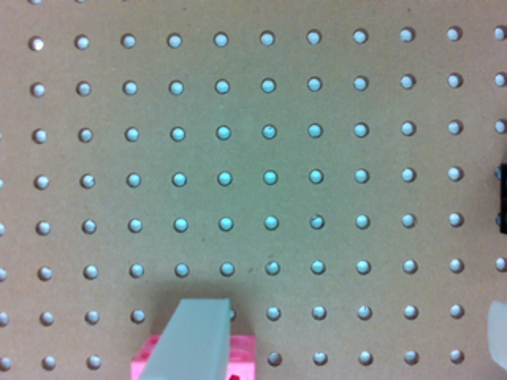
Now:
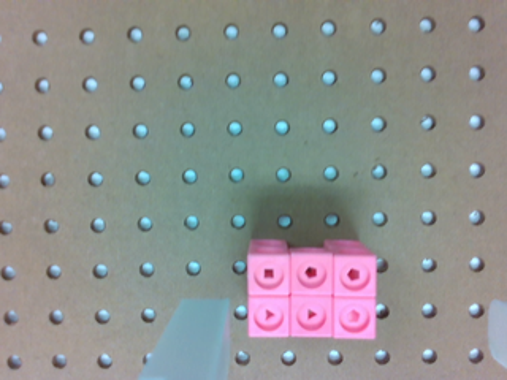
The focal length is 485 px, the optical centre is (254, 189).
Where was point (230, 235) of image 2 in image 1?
[130, 329]
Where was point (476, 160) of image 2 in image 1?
[362, 258]
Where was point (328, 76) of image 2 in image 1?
[224, 177]
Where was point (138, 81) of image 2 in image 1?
[42, 180]
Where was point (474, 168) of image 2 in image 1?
[361, 265]
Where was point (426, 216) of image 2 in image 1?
[319, 310]
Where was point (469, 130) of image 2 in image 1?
[356, 229]
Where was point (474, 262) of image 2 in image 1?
[363, 355]
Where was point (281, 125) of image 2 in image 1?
[180, 223]
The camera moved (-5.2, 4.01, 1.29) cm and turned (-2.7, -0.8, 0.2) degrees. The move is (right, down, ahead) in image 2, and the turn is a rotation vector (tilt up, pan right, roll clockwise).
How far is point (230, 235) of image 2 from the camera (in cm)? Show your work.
Match in image 1: (130, 329)
Lens distortion: small
Corrected for the turn = (130, 329) rotated by (2.7, 0.8, -0.2) degrees = (139, 305)
Shift in x = 139 - 230 = -91 px
Pixels from centre = 139 - 254 = -115 px
Depth = (focal length * move right - pixels from centre * move ahead) / shift = (485 * (-5.2) - (-115) * 1.29) / (-91) = (-2522 - (-148.35)) / (-91) = -2373.65 / (-91) = 26.1 cm
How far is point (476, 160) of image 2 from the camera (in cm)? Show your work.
Match in image 1: (362, 258)
Lens distortion: small
Corrected for the turn = (362, 258) rotated by (2.7, 0.8, -0.2) degrees = (369, 235)
Shift in x = 369 - 476 = -107 px
Pixels from centre = 369 - 254 = 115 px
Depth = (focal length * move right - pixels from centre * move ahead) / shift = (485 * (-5.2) - 115 * 1.29) / (-107) = (-2522 - 148.35) / (-107) = -2670.35 / (-107) = 25.0 cm
